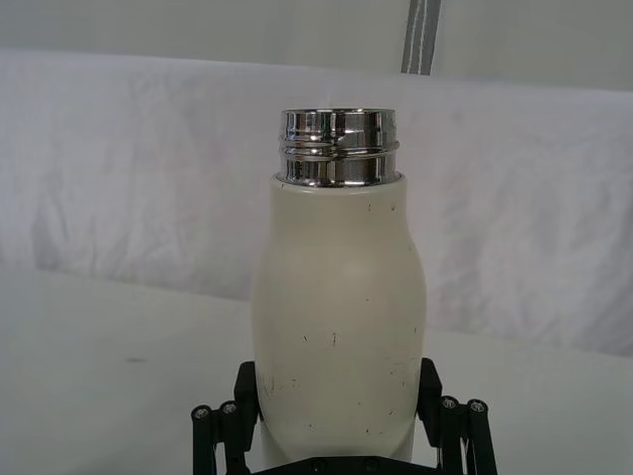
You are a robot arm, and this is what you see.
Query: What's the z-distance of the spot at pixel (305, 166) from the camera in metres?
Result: 0.118
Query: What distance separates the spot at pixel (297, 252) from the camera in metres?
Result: 0.122
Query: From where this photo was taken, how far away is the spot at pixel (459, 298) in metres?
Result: 0.541
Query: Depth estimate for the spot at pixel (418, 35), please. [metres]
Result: 0.688
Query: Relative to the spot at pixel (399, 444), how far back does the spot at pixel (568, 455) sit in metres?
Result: 0.160
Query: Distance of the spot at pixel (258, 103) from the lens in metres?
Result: 0.528
